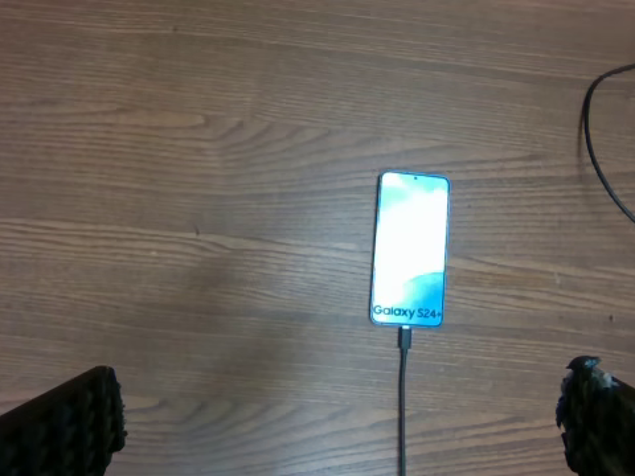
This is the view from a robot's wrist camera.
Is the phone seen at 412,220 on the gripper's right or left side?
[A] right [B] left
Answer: [A]
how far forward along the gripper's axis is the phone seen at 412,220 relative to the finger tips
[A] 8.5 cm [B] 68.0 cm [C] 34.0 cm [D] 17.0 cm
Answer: [C]
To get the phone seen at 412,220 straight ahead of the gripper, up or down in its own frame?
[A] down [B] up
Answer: [A]
